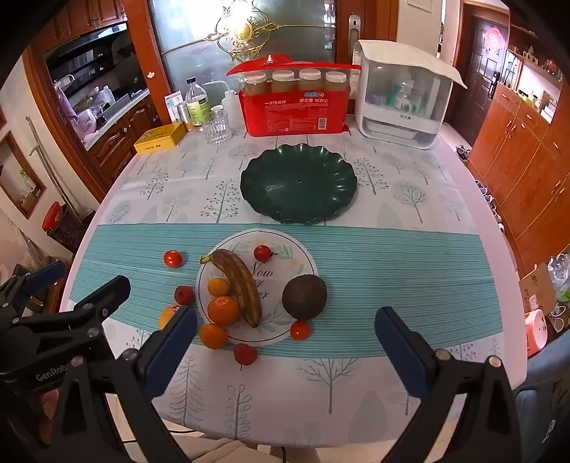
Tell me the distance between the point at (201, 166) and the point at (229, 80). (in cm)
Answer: 36.2 cm
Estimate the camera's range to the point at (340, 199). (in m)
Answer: 0.403 m
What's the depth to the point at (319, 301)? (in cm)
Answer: 27.2 cm
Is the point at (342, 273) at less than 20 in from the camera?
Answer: Yes
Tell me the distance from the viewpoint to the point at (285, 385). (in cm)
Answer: 25.7 cm
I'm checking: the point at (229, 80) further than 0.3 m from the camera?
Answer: Yes
